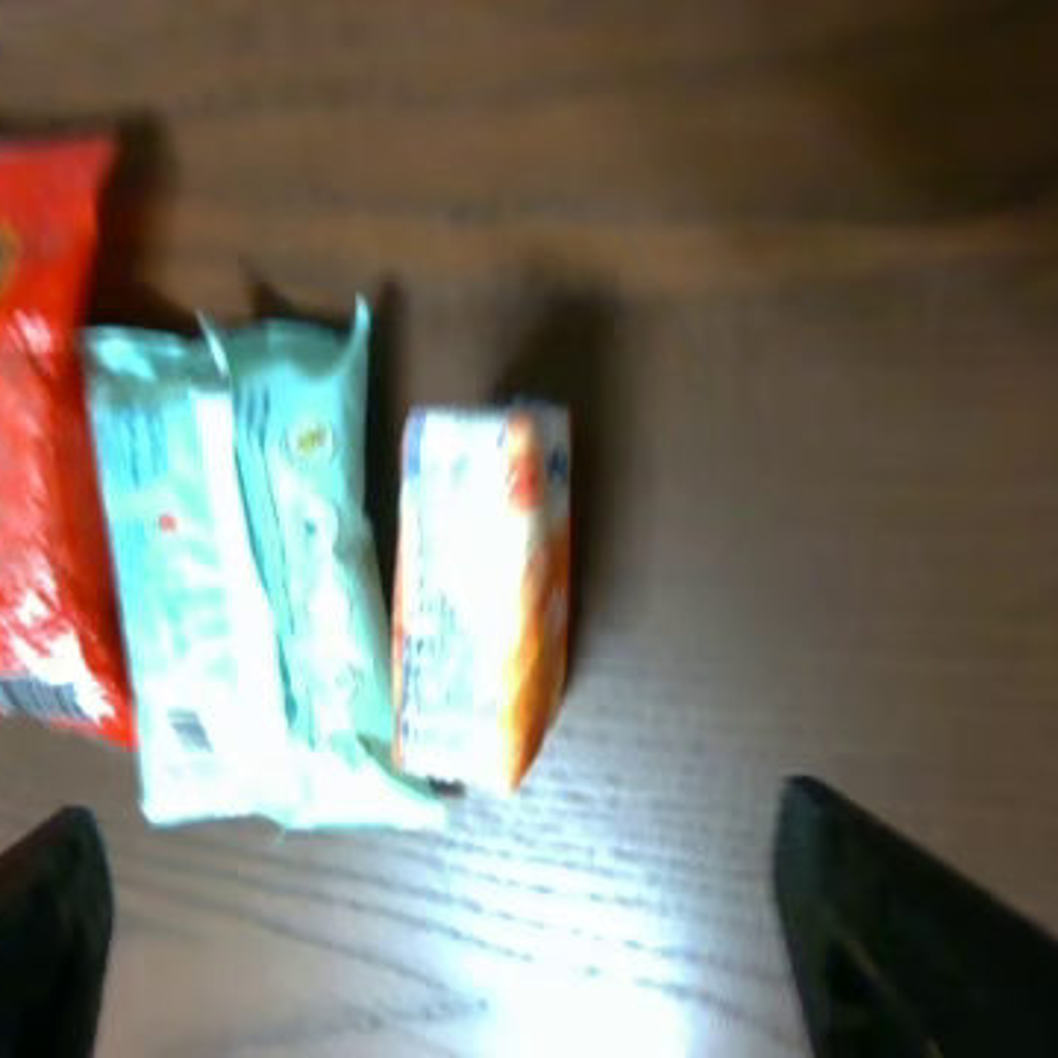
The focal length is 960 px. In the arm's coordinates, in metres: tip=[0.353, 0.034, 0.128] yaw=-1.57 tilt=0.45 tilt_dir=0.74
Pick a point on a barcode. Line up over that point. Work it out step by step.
Barcode: pixel (24, 695)
Spot straight below the gripper: (603, 619)
Error right in the image ≈ -0.149 m
Error up in the image ≈ -0.027 m
Image right, in the arm's axes = (cos(yaw), sin(yaw)) = (cos(-1.57), sin(-1.57)) = (0.001, -1.000)
Image up, in the arm's axes = (-sin(yaw), cos(yaw)) = (1.000, 0.001)
Move = error right * image right + error up * image up = -0.149 * (0.001, -1.000) + (-0.027) * (1.000, 0.001) = (-0.027, 0.149) m
Goal = tip + move = (0.353, 0.034) + (-0.027, 0.149) = (0.326, 0.183) m
Length of the move = sqrt((-0.027)^2 + 0.149^2) = 0.151 m
Lined up before the move (within 0.02 m)? 0.151 >= 0.02, so no
